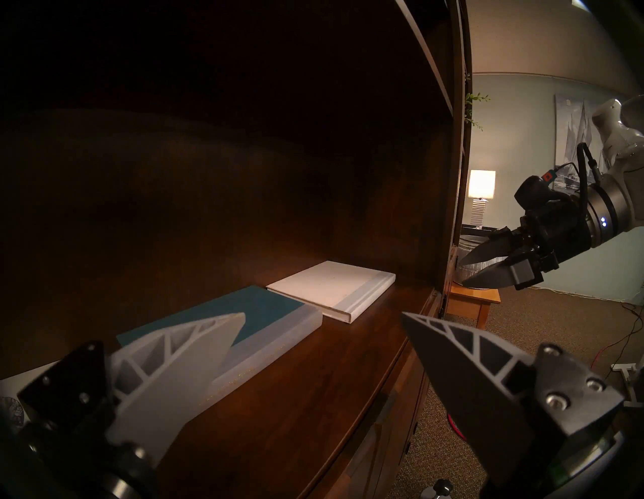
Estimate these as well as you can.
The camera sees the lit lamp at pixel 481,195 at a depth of 241.7 cm.
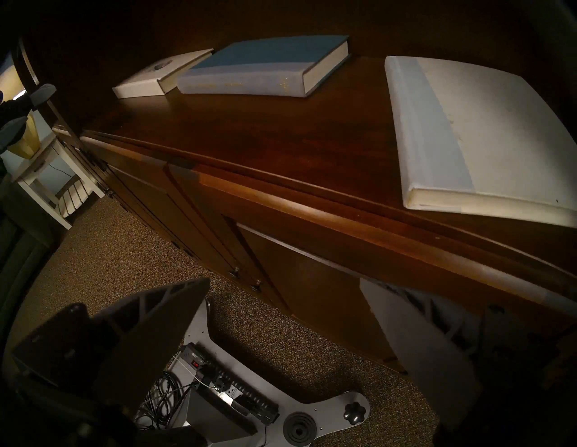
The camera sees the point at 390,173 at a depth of 15.5 cm.
